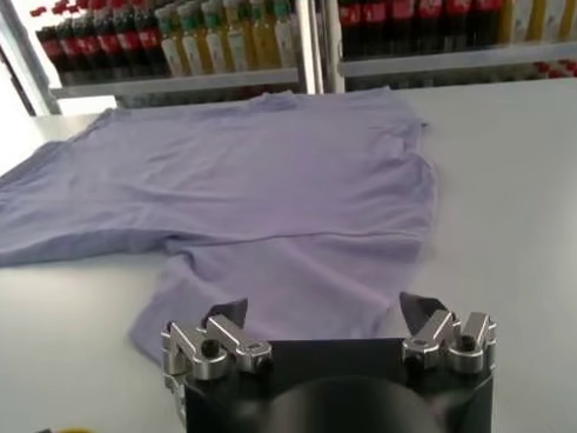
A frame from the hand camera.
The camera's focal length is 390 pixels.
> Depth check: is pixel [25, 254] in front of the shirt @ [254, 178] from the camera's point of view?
yes
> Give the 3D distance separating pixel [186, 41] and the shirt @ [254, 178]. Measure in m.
It comes to 0.917 meters.
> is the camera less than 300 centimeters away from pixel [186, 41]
yes
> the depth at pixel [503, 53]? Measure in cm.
It's roughly 97.9 centimeters from the lens.
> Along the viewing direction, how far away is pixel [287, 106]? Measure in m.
Pixel [287, 106] sits about 0.639 meters away.
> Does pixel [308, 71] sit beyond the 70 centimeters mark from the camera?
yes
